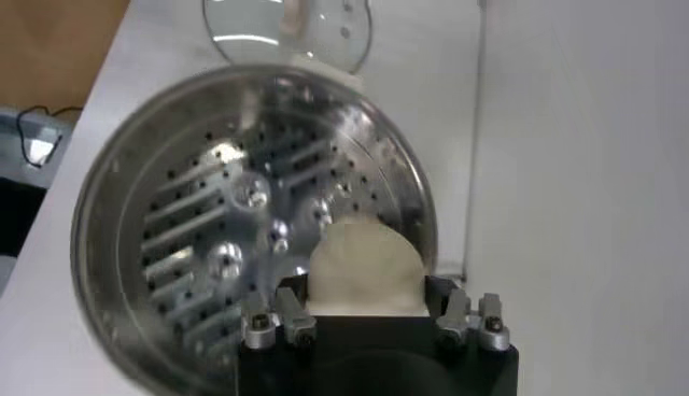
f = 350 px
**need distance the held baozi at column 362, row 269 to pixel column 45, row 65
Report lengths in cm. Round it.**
153 cm

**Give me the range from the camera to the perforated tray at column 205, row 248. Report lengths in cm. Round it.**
35 cm

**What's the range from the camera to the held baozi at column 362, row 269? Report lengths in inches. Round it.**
9 in

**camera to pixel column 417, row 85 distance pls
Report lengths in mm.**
628 mm

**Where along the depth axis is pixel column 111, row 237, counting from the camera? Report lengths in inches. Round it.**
12 in

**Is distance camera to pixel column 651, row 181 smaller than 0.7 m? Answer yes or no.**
Yes

